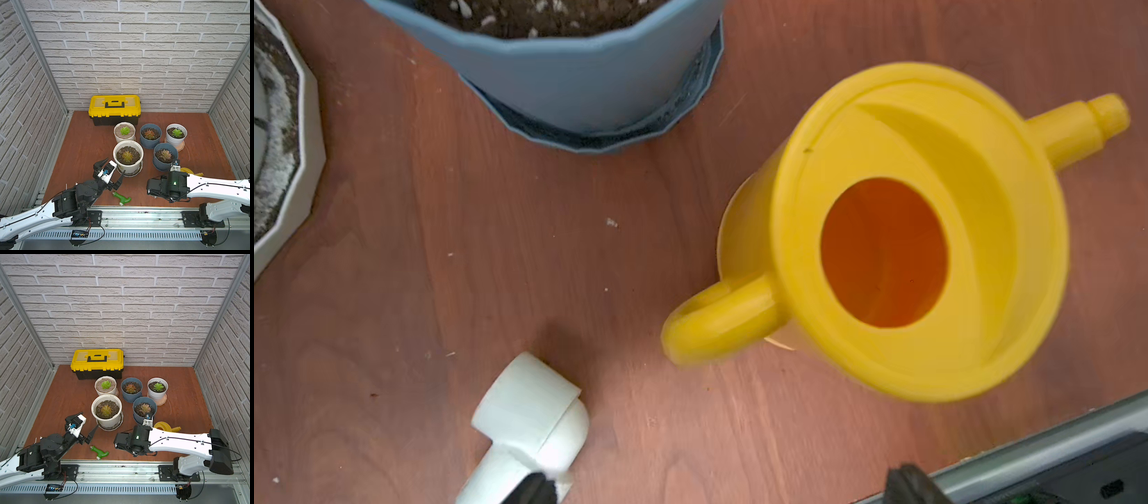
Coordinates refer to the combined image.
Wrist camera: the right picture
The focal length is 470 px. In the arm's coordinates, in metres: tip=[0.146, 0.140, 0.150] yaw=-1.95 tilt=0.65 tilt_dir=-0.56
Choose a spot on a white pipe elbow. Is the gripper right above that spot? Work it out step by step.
White pipe elbow: pixel (531, 423)
Going straight down, the gripper lands at: (699, 369)
Gap right in the image ≈ -0.073 m
Gap up in the image ≈ -0.015 m
Image right, in the arm's axes = (cos(yaw), sin(yaw)) = (cos(-1.95), sin(-1.95)) = (-0.370, -0.929)
Image up, in the arm's axes = (-sin(yaw), cos(yaw)) = (0.929, -0.370)
Move = gap right × image right + gap up × image up = -0.073 × (-0.370, -0.929) + (-0.015) × (0.929, -0.370) = (0.013, 0.073) m
New position = tip + move = (0.146, 0.140) + (0.013, 0.073) = (0.159, 0.213) m
Length of the move = √(0.013² + 0.073²) = 0.074 m
Lined up (within 0.02 m)? 0.074 ≥ 0.02, so no
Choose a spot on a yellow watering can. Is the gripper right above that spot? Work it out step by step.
Yellow watering can: pixel (995, 210)
Going straight down, the gripper lands at: (699, 369)
Gap right in the image ≈ 0.081 m
Gap up in the image ≈ 0.060 m
Image right, in the arm's axes = (cos(yaw), sin(yaw)) = (cos(-1.95), sin(-1.95)) = (-0.370, -0.929)
Image up, in the arm's axes = (-sin(yaw), cos(yaw)) = (0.929, -0.370)
Move = gap right × image right + gap up × image up = 0.081 × (-0.370, -0.929) + 0.060 × (0.929, -0.370) = (0.026, -0.097) m
New position = tip + move = (0.146, 0.140) + (0.026, -0.097) = (0.172, 0.043) m
Length of the move = √(0.026² + (-0.097)²) = 0.100 m
Lined up (within 0.02 m)? 0.100 ≥ 0.02, so no
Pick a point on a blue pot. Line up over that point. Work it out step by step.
Blue pot: pixel (597, 70)
Going straight down, the gripper lands at: (699, 369)
Gap right in the image ≈ -0.040 m
Gap up in the image ≈ 0.097 m
Image right, in the arm's axes = (cos(yaw), sin(yaw)) = (cos(-1.95), sin(-1.95)) = (-0.370, -0.929)
Image up, in the arm's axes = (-sin(yaw), cos(yaw)) = (0.929, -0.370)
Move = gap right × image right + gap up × image up = -0.040 × (-0.370, -0.929) + 0.097 × (0.929, -0.370) = (0.105, 0.001) m
New position = tip + move = (0.146, 0.140) + (0.105, 0.001) = (0.251, 0.141) m
Length of the move = √(0.105² + 0.001²) = 0.105 m
Lined up to begin with (within 0.02 m)? 0.105 ≥ 0.02, so no
